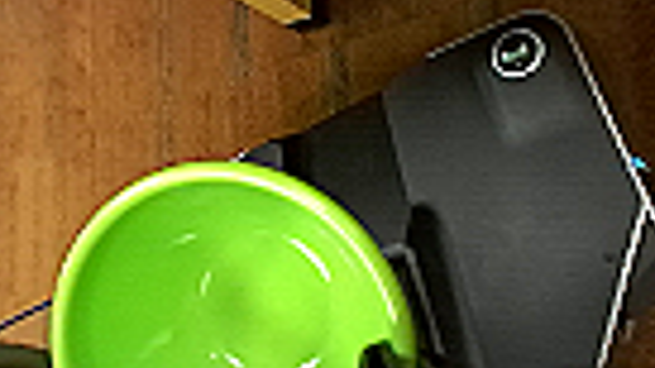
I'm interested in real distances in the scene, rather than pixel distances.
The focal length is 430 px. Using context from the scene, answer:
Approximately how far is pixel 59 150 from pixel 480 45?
62.52 inches

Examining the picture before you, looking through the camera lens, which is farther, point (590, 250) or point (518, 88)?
point (518, 88)

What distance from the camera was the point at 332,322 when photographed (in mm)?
165

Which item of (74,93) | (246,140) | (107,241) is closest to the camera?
(107,241)

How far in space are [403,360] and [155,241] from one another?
9.8 centimetres

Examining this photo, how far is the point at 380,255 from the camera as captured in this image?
0.496 ft

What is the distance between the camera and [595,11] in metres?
0.667

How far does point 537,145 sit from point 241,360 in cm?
39.6

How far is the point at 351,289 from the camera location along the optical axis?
16.1 centimetres

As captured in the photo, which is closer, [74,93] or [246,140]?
[246,140]

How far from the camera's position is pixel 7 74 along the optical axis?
6.141 feet

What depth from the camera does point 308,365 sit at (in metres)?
0.165

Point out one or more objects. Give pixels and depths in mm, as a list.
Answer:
- bright green round plastic bowl (236, 289): 172 mm
- wooden floor (88, 74): 1501 mm

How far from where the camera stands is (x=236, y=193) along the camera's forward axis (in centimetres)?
15.9

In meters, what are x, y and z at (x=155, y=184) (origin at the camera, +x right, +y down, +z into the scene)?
(-0.060, 0.000, 0.151)

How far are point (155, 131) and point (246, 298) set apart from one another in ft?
4.005

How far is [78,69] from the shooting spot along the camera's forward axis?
153.9cm

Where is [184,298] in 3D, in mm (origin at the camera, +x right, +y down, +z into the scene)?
(-55, 44, 169)
